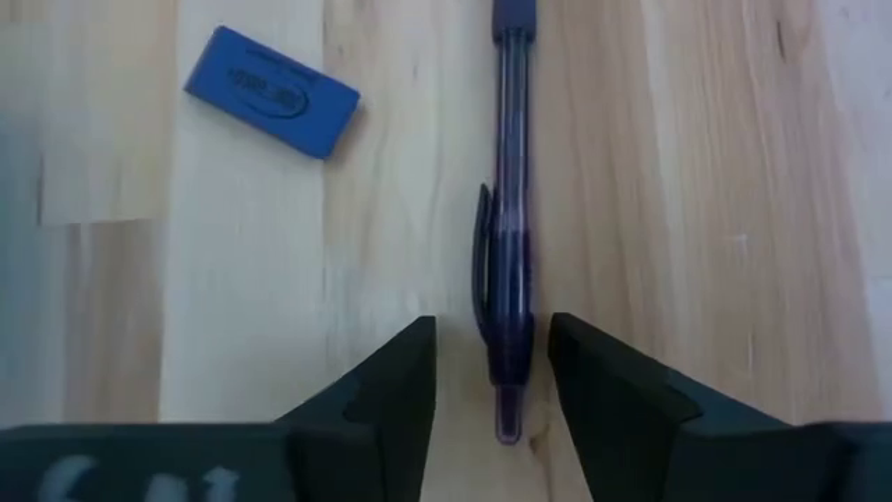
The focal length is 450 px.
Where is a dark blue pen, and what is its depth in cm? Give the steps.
Position in the image: (509, 251)
Edge pixels: (476, 222), (527, 222)
Size in pixels = 527 − 476 = 51 px
True size ≈ 1.3 cm
Distance from the camera = focal length × true size / size in pixels = 450 × 1.3 / 51 = 11.5 cm
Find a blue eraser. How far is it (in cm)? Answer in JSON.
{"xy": [272, 95], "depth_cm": 11.8}
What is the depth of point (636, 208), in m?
0.112
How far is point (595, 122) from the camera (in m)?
0.115
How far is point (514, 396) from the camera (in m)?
0.105
